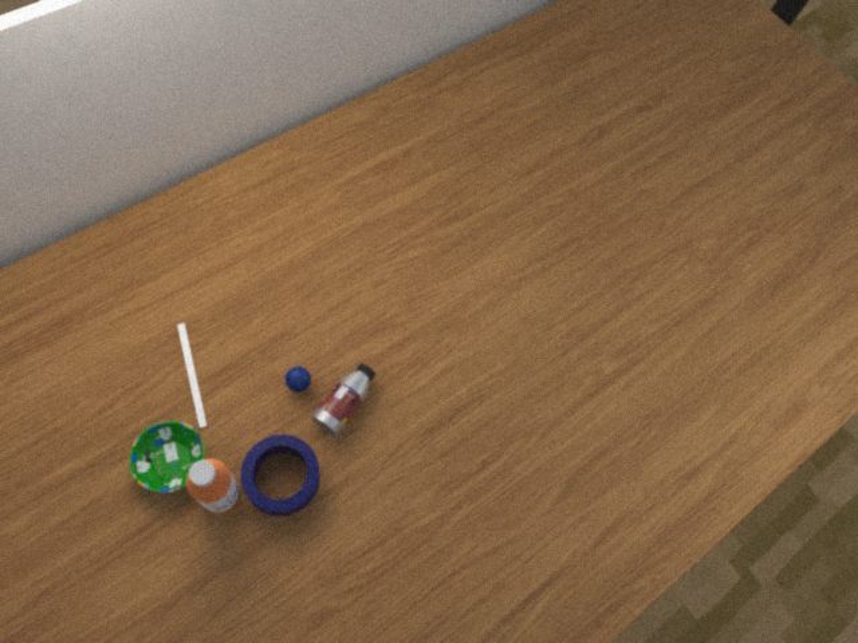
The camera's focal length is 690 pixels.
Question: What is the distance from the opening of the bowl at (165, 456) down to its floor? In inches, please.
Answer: 1.1 in

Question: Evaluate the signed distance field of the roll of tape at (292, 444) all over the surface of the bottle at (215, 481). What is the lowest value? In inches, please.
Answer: 0.3 in

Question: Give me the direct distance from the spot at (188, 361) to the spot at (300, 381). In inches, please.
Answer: 7.2 in

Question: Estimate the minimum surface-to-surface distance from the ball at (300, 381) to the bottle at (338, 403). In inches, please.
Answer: 1.3 in

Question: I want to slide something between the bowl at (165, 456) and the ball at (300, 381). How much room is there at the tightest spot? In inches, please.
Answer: 5.6 in

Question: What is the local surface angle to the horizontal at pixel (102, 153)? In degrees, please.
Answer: 90 deg

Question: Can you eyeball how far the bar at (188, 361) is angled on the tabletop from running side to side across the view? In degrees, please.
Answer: 71 deg

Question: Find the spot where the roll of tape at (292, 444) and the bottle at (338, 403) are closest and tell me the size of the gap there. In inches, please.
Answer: 1.5 in

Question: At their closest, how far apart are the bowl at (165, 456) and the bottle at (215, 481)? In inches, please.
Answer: 0.3 in

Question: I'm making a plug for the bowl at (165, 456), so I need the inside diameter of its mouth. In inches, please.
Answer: 3.8 in

